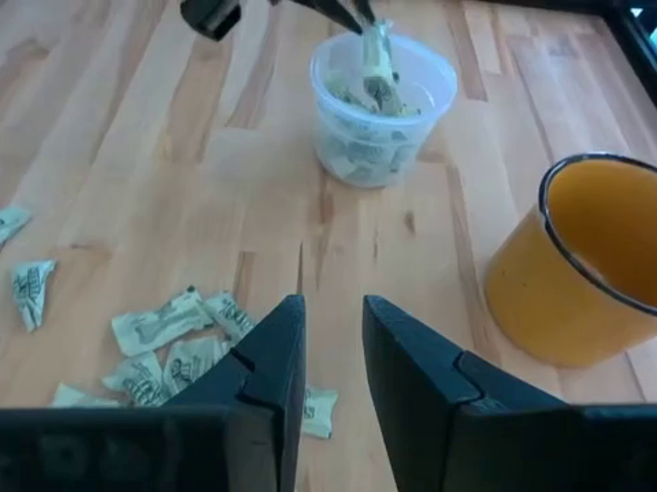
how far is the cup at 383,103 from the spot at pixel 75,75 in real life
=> approximately 291 mm
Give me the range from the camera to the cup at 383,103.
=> approximately 344 mm
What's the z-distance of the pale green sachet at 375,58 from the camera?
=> approximately 336 mm
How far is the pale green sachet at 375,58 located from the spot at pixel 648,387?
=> approximately 294 mm
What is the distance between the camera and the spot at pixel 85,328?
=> approximately 273 mm
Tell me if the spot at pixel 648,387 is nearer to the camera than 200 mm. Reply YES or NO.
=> NO
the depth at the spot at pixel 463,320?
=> approximately 314 mm
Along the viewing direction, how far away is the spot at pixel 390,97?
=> approximately 344 mm
